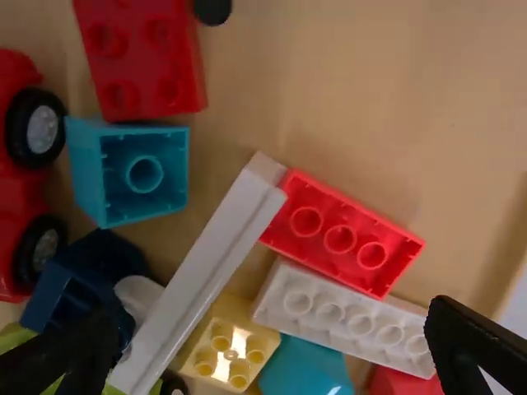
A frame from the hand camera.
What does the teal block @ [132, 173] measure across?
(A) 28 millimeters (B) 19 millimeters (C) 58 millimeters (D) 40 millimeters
(D)
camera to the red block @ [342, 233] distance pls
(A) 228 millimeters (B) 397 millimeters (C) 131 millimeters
(C)
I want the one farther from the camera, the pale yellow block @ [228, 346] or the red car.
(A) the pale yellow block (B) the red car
(A)
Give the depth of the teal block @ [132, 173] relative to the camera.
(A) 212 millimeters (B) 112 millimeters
(B)
